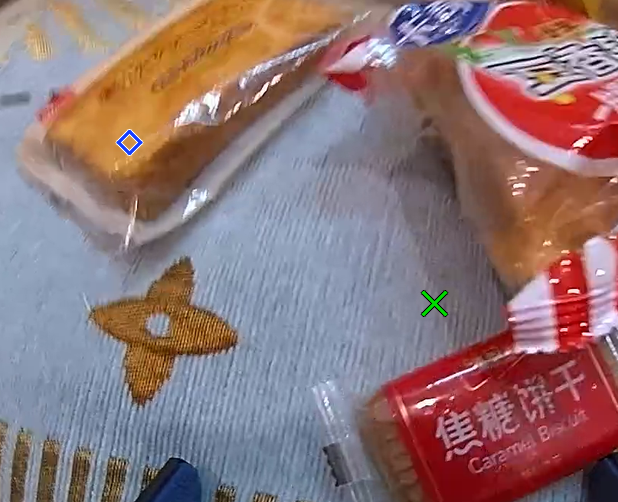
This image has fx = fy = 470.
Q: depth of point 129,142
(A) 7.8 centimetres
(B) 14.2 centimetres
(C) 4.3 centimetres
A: (B)
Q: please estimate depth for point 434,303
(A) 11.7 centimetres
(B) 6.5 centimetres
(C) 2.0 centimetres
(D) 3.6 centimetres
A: (A)
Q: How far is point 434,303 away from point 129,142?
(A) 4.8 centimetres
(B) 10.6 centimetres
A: (B)
